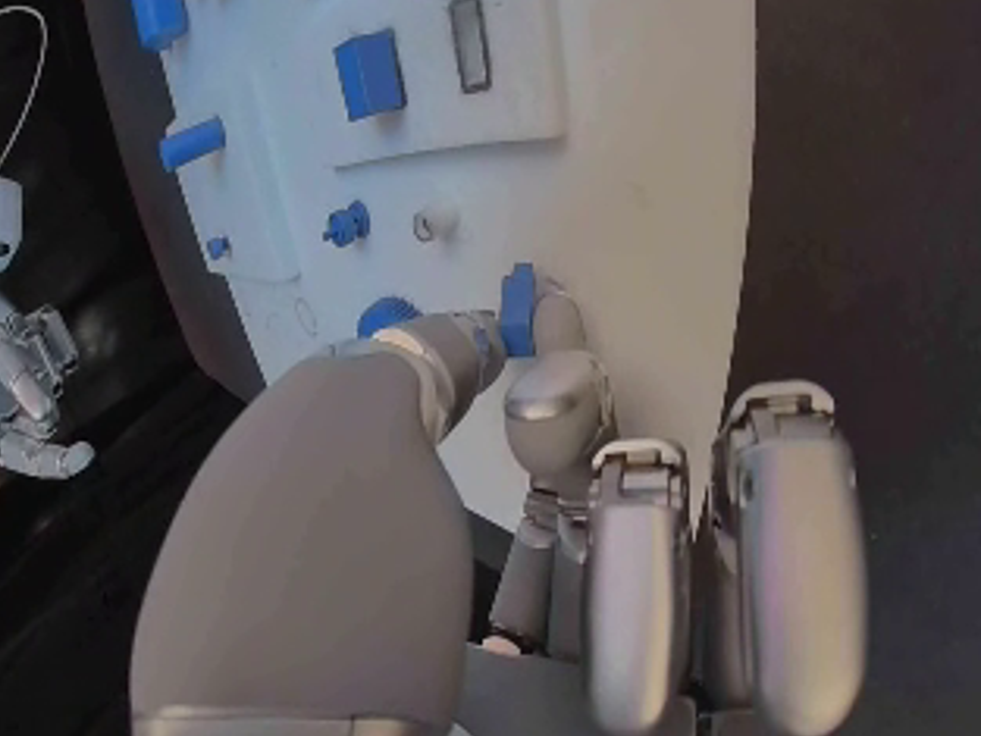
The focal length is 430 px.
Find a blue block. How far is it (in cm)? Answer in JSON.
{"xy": [368, 67], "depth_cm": 11.8}
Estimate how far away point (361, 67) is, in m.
0.117
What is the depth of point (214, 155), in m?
0.223
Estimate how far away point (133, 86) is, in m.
0.300
